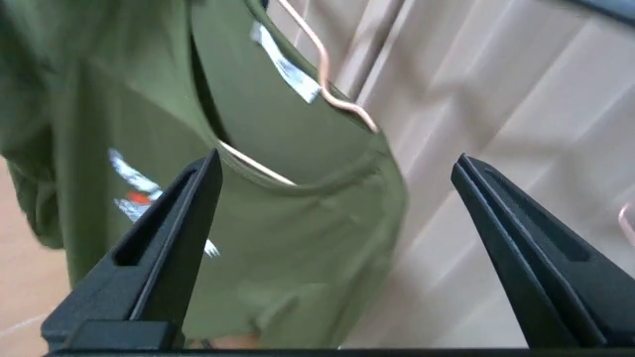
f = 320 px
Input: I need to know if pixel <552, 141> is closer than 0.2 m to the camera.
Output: No.
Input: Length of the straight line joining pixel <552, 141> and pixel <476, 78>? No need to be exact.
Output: Just about 0.16 m.
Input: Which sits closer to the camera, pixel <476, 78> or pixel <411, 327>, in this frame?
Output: Pretty sure it's pixel <476, 78>.
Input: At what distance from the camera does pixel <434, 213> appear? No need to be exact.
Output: It's roughly 0.72 m from the lens.
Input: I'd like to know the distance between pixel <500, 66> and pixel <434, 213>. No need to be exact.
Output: ~0.33 m
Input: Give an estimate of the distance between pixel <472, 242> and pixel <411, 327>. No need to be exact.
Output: Somewhere around 0.35 m.
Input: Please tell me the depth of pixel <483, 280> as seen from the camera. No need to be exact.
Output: Somewhere near 0.70 m.
